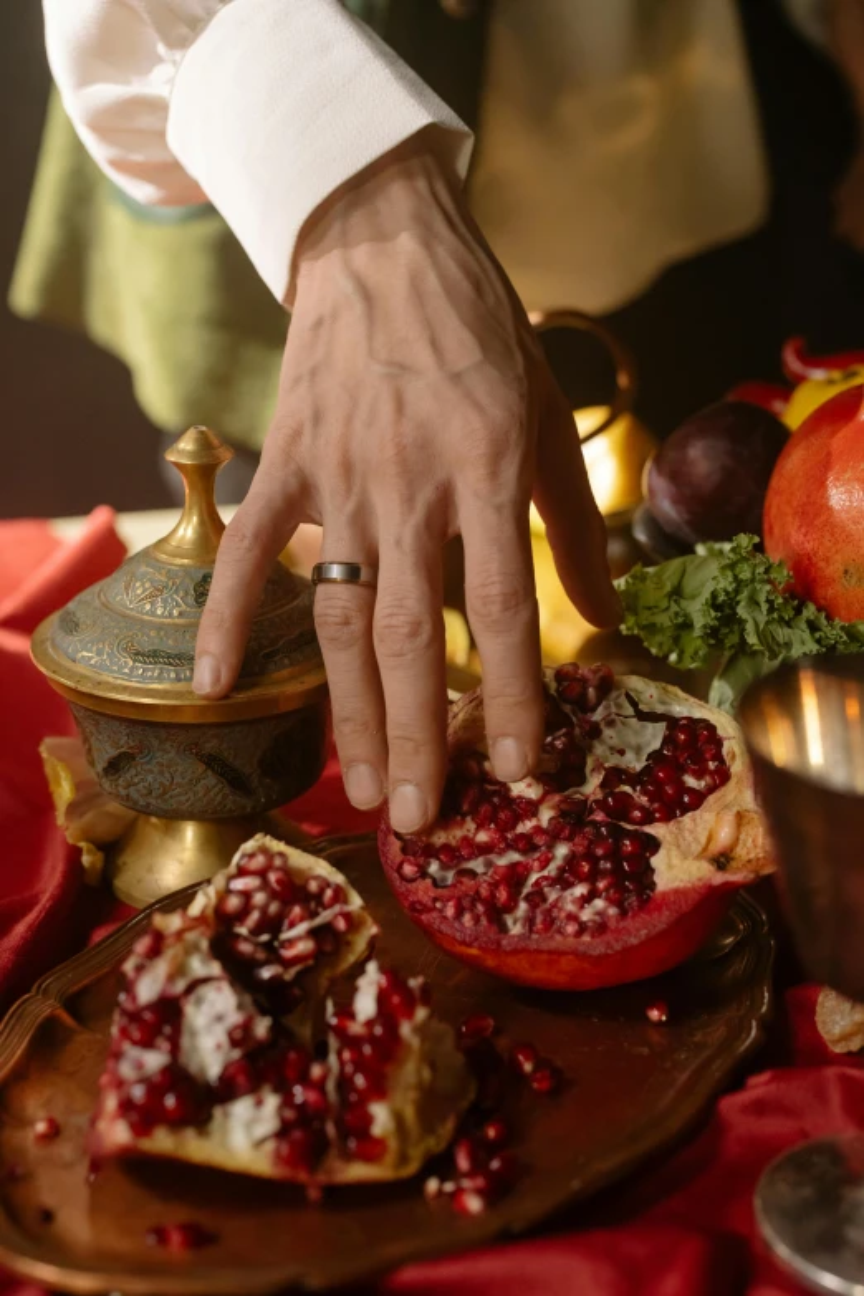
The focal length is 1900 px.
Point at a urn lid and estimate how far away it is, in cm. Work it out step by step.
Position in the image: (166, 616)
Edges: (47, 672), (298, 576)
Size in the image = √((298 - 47)² + (672 - 576)²) = 269 px
Physical size ≈ 8.0 cm
Distance from the camera = focal length · physical size / size in the image = 1900 · 8.0 / 269 = 56.5 cm
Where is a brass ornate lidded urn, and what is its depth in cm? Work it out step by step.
Position in the image: (159, 705)
Edges: (179, 441), (196, 878)
Size in the image = √((196 - 179)² + (878 - 441)²) = 437 px
Physical size ≈ 13.0 cm
Distance from the camera = focal length · physical size / size in the image = 1900 · 13.0 / 437 = 56.5 cm
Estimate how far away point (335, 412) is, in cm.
53.3
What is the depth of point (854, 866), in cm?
42.5
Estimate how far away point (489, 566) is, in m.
0.517
